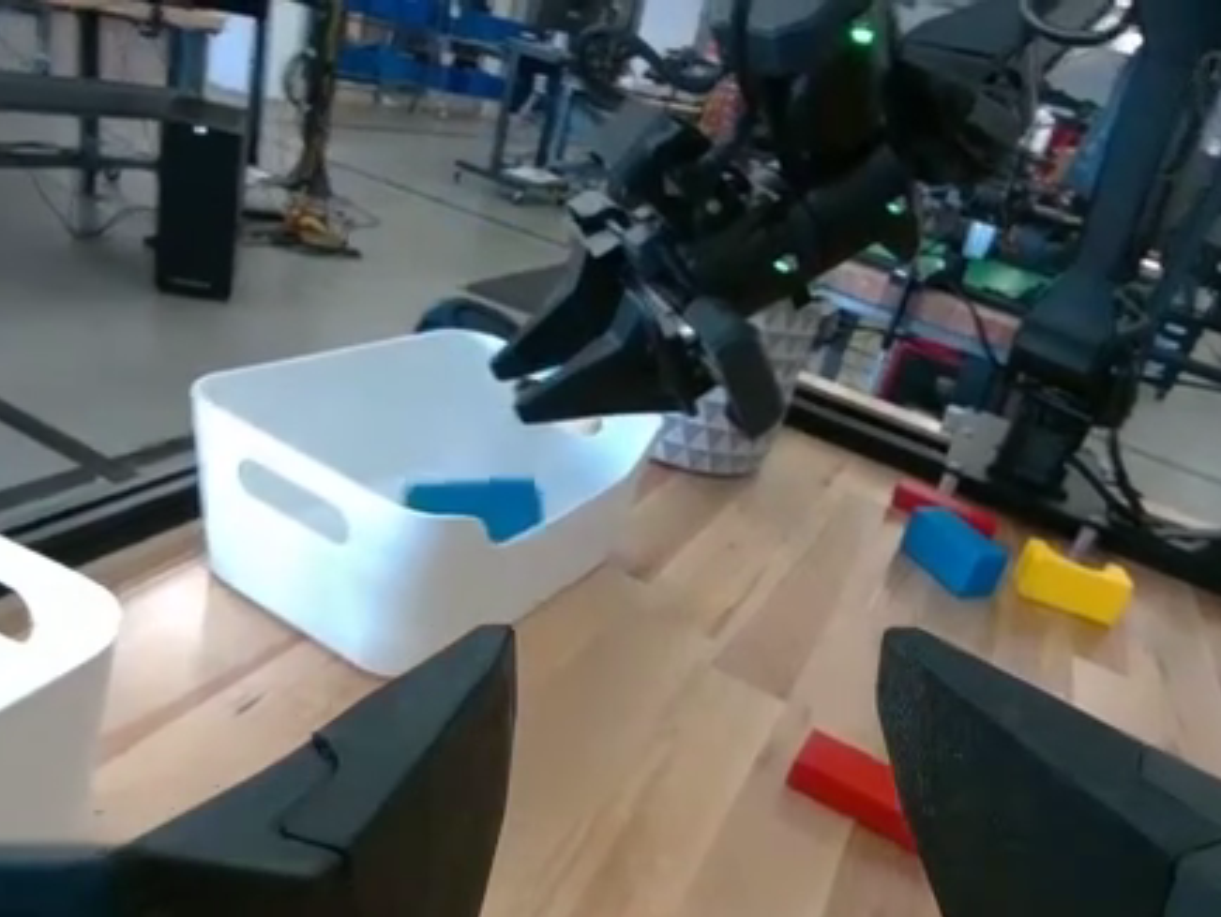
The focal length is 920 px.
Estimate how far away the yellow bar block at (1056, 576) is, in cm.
54.6
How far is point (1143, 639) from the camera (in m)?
0.570
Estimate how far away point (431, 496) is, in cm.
45.2
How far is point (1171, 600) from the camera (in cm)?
63.8
